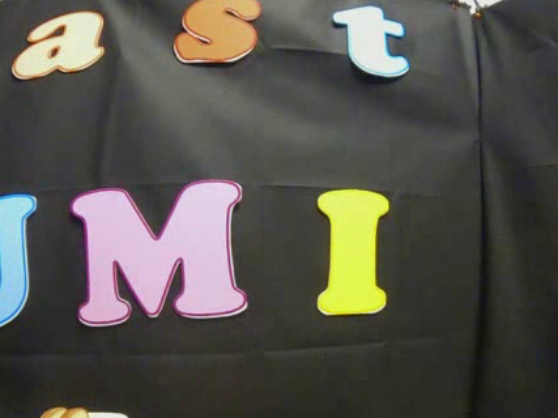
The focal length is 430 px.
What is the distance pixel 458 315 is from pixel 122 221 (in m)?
0.822

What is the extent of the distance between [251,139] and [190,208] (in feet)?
0.720

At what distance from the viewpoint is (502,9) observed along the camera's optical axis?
1.034 m

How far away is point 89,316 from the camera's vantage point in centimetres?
77.3

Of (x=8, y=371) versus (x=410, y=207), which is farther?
(x=410, y=207)

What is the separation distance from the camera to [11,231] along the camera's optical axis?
769 millimetres

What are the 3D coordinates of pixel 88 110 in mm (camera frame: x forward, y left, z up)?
(856, 432, 275)

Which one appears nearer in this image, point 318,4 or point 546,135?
point 546,135

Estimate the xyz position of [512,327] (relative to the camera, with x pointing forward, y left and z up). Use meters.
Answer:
(0.835, -0.548, -0.296)

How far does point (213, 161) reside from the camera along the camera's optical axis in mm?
896

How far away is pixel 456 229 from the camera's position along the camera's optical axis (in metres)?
0.989

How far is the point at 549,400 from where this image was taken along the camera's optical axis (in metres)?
0.672

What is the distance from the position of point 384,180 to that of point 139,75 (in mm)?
650

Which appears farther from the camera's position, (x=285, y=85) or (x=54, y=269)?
(x=285, y=85)

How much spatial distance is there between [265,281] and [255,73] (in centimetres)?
55.6

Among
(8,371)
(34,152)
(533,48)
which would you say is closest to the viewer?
(8,371)

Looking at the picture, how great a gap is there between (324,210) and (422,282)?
30.5 centimetres

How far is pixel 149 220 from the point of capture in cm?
83.9

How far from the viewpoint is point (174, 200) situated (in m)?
0.859

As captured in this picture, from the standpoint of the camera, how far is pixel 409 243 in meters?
0.950

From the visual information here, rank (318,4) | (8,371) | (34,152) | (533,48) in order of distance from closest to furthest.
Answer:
(8,371), (34,152), (533,48), (318,4)

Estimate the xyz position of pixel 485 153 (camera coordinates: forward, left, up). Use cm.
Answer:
(104.3, -54.6, 19.8)

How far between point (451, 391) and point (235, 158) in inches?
32.48
